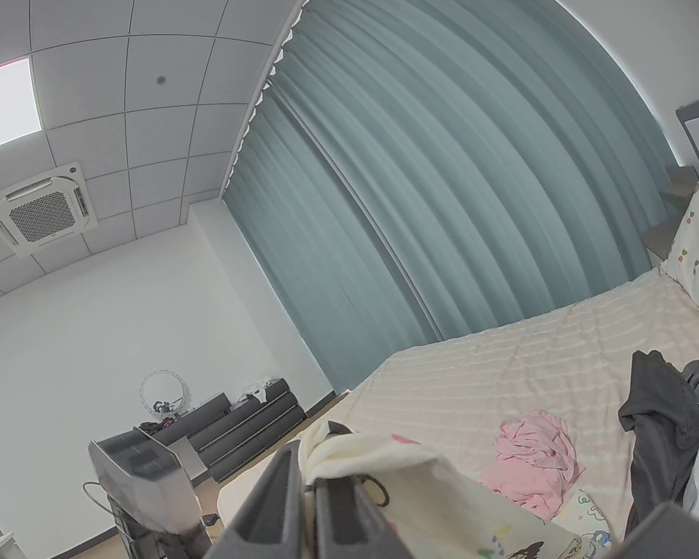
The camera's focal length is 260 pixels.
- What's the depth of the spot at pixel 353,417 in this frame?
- 1.17 metres
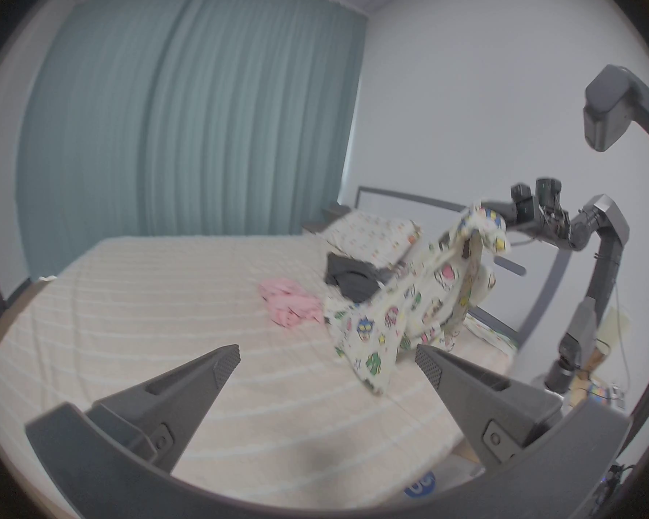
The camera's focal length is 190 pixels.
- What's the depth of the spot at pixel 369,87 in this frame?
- 1.30 metres
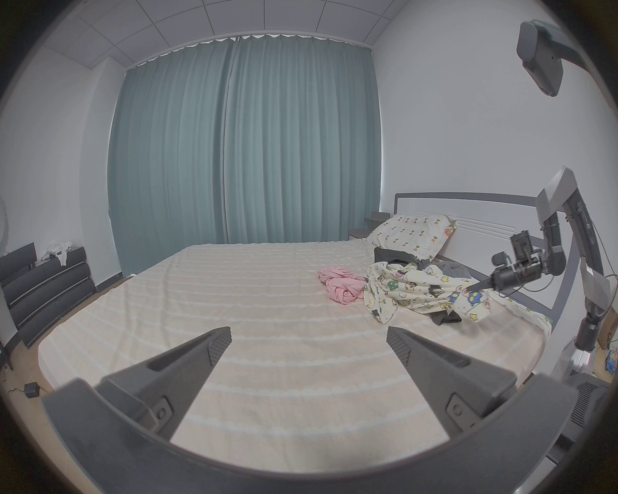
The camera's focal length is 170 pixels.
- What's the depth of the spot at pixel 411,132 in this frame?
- 1.13 metres
